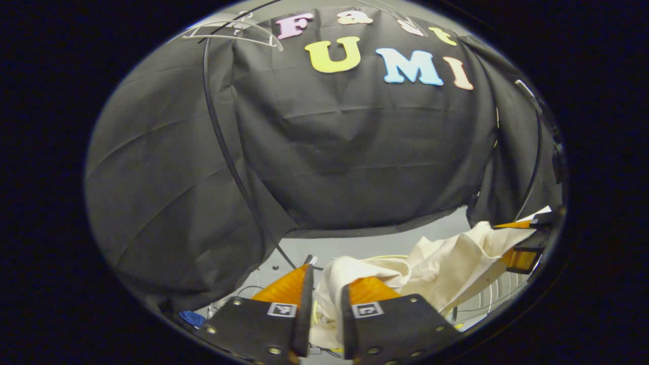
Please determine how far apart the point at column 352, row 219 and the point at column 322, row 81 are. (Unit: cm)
83.5 centimeters
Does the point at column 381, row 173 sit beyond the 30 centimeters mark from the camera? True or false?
true
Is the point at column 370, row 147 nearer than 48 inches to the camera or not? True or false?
true
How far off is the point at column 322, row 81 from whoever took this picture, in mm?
606 millimeters
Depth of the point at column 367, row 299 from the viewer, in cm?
8.4 centimeters
